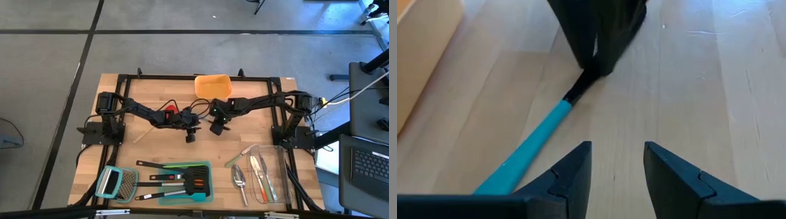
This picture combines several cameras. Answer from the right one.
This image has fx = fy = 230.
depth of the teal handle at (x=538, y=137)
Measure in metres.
0.158 metres.
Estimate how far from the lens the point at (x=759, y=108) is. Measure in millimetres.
154 millimetres.
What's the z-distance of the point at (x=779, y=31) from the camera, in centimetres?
18.8 centimetres.
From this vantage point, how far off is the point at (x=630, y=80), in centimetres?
17.8 centimetres.
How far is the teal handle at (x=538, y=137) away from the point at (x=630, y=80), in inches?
3.2 inches.
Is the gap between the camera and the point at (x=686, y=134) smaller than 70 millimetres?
No.
